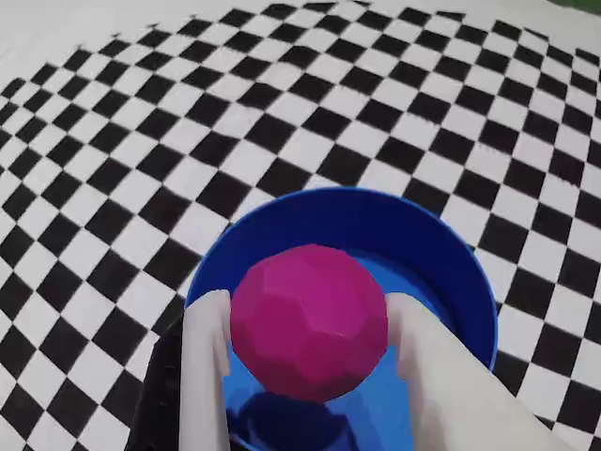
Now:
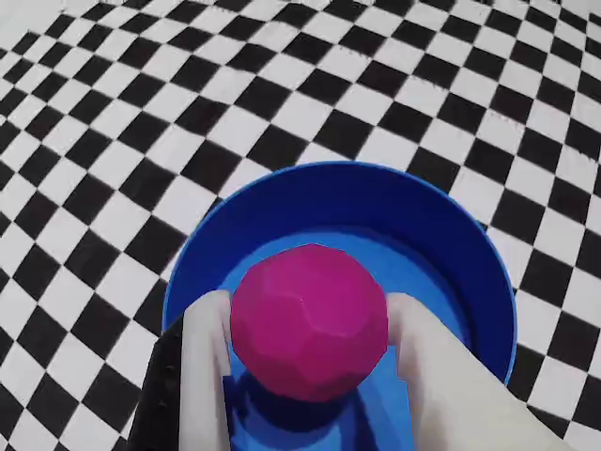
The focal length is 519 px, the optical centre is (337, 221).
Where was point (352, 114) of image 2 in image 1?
[351, 148]
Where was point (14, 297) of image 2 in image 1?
[37, 309]
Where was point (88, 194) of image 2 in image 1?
[109, 217]
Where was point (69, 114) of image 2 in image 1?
[89, 143]
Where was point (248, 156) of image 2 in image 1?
[257, 186]
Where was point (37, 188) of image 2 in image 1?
[59, 210]
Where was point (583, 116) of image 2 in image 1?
[566, 146]
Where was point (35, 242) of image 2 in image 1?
[58, 260]
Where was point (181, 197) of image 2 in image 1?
[196, 222]
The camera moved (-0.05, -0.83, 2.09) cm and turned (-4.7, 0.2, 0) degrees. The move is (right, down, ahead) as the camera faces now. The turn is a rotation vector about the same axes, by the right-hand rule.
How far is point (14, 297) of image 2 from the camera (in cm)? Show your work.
Match in image 1: (37, 309)
Lens distortion: too large to triangulate
Depth by eye ~ 17.2 cm
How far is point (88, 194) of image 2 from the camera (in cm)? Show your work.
Match in image 1: (109, 217)
Lens distortion: too large to triangulate
Depth by eye ~ 19.7 cm
